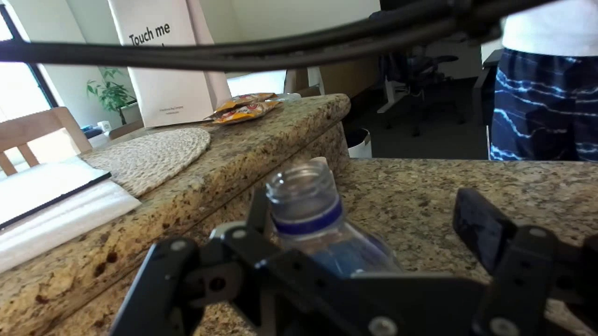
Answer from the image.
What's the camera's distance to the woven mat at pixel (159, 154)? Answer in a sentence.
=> From the lens, the woven mat at pixel (159, 154) is about 47.3 cm away.
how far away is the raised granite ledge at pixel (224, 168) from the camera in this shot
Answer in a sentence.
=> Looking through the camera, the raised granite ledge at pixel (224, 168) is about 36.2 cm away.
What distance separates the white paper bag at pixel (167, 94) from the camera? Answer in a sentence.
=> The range from the camera to the white paper bag at pixel (167, 94) is 65.9 cm.
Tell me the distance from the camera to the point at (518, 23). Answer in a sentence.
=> The range from the camera to the point at (518, 23) is 81.8 cm.
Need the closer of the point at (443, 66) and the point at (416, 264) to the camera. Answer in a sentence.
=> Depth-wise, of the point at (443, 66) and the point at (416, 264), the nearer is the point at (416, 264).
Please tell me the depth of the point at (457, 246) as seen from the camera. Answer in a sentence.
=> The camera is separated from the point at (457, 246) by 33.6 cm.
